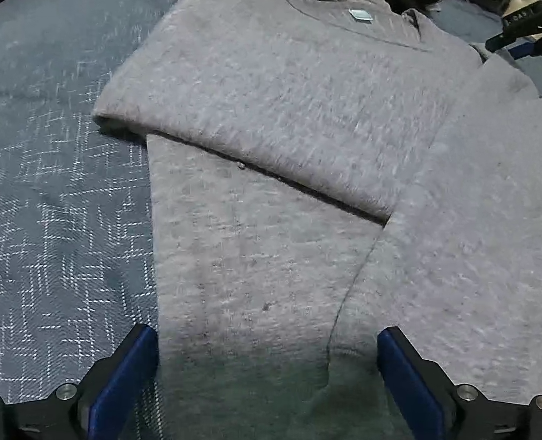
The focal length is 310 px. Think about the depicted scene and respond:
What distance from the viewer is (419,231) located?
5.13 inches

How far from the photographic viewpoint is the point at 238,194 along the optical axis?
0.130 m

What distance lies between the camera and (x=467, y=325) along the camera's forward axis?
0.110 m

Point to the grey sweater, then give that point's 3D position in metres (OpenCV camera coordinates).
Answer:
(313,181), at (0.019, -0.017, 0.135)

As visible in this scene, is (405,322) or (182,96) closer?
(405,322)

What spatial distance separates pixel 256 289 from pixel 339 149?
0.081 metres

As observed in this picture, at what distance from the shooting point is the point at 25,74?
0.180 metres

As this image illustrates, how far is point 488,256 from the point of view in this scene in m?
0.131

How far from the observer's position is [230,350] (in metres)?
0.097

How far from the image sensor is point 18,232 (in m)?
0.110

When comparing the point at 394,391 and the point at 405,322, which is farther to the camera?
the point at 405,322

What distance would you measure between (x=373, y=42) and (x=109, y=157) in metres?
0.249

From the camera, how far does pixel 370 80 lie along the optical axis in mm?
193

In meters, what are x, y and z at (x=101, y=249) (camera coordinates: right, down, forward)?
(-0.071, 0.011, 0.115)

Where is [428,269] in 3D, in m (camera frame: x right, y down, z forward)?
(0.069, 0.021, 0.122)

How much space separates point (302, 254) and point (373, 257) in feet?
0.098

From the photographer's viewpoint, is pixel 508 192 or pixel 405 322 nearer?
pixel 405 322

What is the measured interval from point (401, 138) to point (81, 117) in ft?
0.613
